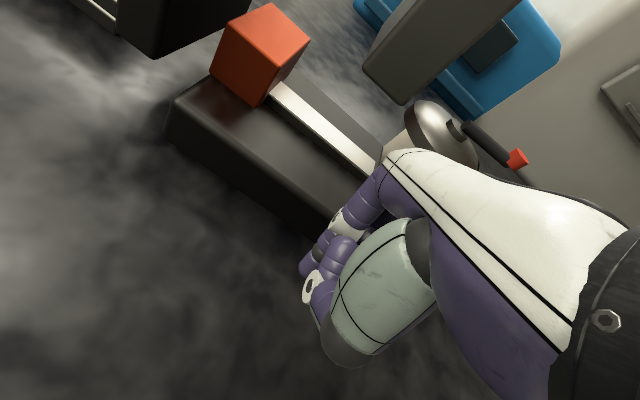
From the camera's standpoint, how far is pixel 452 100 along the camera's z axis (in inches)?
39.08

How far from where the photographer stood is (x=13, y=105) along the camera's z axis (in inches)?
8.91

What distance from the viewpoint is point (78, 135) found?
244 mm

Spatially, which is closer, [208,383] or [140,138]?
[208,383]

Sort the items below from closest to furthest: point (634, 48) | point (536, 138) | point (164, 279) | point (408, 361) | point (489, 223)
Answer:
point (489, 223) < point (164, 279) < point (408, 361) < point (634, 48) < point (536, 138)

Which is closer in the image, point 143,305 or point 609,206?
point 143,305

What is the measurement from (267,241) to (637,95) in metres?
1.166

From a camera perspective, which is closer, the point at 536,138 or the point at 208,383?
the point at 208,383

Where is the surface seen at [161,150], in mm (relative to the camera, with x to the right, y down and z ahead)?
(-162, -51, 283)

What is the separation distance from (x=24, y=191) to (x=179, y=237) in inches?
4.34

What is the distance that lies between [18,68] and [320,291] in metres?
0.328

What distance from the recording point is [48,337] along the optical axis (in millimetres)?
178

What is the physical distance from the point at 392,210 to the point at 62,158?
272 mm

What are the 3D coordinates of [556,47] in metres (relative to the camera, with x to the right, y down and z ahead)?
(0.702, -0.452, 0.821)

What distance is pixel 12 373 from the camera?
0.163 meters

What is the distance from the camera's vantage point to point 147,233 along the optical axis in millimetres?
240

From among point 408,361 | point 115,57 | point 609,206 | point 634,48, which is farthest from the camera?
point 609,206

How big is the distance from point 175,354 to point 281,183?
168 millimetres

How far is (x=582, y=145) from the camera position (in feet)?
3.194

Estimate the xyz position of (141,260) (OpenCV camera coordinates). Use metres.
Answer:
(-0.147, 0.050, 0.228)

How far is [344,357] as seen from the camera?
0.095m

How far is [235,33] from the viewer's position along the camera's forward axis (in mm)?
252

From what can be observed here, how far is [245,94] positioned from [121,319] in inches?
8.98
